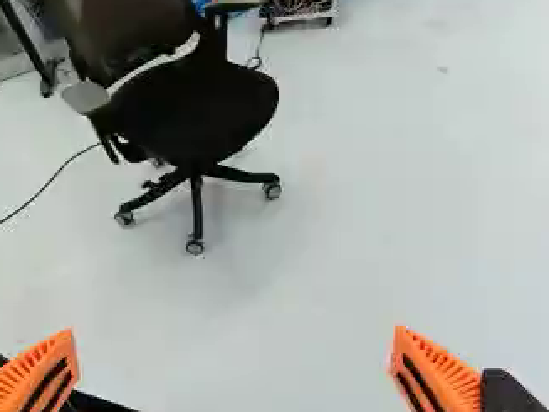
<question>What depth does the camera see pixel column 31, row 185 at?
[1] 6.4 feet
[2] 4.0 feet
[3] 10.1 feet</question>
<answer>1</answer>
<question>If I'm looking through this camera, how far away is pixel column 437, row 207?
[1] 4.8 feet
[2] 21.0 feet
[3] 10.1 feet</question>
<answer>1</answer>
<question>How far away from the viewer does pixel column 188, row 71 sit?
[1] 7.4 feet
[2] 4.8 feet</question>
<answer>2</answer>
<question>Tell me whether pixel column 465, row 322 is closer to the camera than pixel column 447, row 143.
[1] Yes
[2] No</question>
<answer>1</answer>
